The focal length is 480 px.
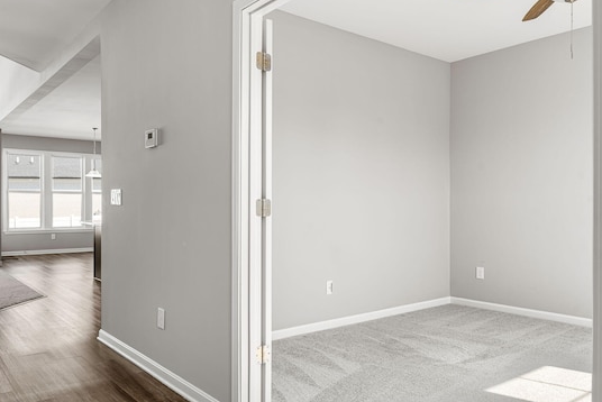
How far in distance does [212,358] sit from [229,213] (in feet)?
2.60

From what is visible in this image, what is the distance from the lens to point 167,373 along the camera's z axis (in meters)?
2.91

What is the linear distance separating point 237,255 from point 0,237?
28.7ft

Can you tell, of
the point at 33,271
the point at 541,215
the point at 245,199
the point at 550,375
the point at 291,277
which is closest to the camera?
the point at 245,199

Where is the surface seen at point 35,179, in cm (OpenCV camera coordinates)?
(-595, -49, 1060)

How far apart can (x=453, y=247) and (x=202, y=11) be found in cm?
407

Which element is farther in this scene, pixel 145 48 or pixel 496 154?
pixel 496 154

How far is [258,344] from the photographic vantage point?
95.8 inches

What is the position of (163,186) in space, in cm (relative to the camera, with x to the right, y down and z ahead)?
(-87, -9, 302)

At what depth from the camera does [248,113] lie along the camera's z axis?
2394 mm

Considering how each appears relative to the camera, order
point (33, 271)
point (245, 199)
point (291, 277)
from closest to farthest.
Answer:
point (245, 199), point (291, 277), point (33, 271)

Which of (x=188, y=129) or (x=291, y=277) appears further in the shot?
(x=291, y=277)

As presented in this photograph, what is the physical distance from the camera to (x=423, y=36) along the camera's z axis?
4.85 m

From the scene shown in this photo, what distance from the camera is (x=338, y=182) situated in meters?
4.56

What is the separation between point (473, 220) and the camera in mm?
5463

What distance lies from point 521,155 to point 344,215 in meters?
2.00

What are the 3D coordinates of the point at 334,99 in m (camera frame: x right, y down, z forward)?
(0.30, -0.94, 4.53)

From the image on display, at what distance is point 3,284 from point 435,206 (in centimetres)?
580

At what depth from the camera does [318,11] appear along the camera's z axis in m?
4.21

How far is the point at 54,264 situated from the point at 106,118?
20.2 ft

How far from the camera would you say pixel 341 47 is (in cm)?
462

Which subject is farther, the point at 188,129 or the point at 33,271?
the point at 33,271

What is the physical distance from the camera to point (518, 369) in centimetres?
332
